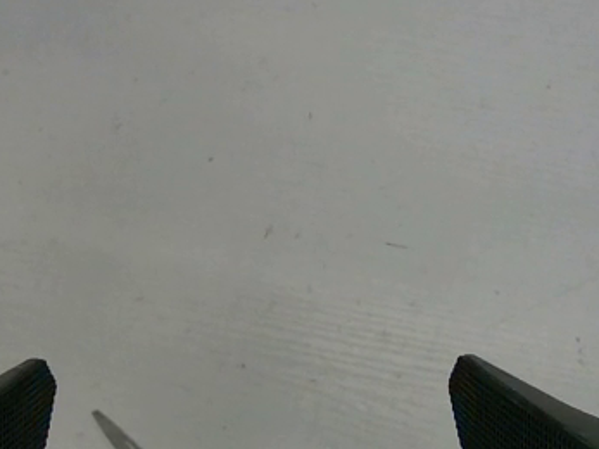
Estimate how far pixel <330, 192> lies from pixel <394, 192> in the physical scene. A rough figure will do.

32 mm

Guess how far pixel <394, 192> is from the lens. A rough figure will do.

344 mm

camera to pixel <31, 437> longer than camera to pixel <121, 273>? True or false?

False

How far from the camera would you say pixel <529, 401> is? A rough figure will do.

115 mm

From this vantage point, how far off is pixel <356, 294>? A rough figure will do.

328 mm

